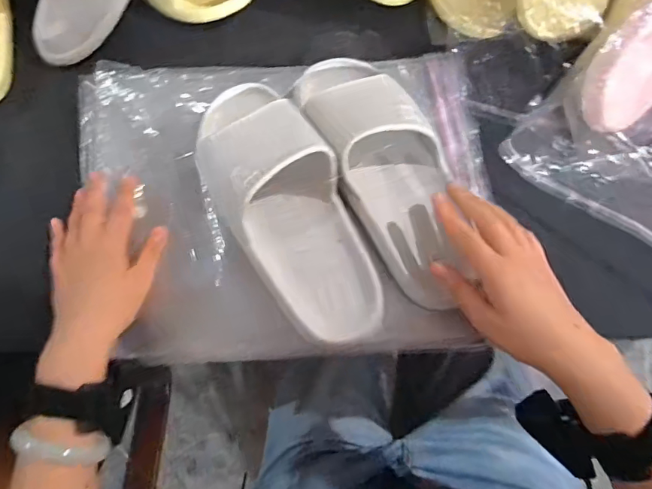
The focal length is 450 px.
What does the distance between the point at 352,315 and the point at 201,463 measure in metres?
0.869

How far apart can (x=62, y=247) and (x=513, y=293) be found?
393 mm

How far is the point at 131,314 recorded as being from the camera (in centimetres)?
38.4

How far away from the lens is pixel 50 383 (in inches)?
13.35

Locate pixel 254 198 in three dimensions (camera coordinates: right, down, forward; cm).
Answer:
(-6.2, -4.0, 38.3)

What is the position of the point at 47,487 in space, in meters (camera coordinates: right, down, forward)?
(-0.198, 0.171, 0.321)

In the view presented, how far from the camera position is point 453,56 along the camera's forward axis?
1.606ft

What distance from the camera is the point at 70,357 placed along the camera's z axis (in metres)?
0.347

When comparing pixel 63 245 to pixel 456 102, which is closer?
pixel 63 245

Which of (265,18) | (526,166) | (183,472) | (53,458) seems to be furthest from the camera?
(183,472)

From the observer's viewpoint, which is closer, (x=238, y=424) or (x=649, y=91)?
(x=649, y=91)

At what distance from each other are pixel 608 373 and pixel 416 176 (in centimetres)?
21.6

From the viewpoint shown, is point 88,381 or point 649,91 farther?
point 649,91

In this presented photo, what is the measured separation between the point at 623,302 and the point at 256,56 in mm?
455

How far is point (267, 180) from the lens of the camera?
383mm

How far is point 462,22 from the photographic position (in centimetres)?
49.7

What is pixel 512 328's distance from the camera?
0.358 metres

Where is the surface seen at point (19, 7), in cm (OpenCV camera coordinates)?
(-34.5, -26.7, 46.9)

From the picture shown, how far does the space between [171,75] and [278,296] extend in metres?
0.254

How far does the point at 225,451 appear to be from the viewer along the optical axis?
1101 millimetres

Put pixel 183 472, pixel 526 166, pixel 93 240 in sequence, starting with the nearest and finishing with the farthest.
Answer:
pixel 93 240 < pixel 526 166 < pixel 183 472

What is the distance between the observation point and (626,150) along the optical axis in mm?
469

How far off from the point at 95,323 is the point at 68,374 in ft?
0.137
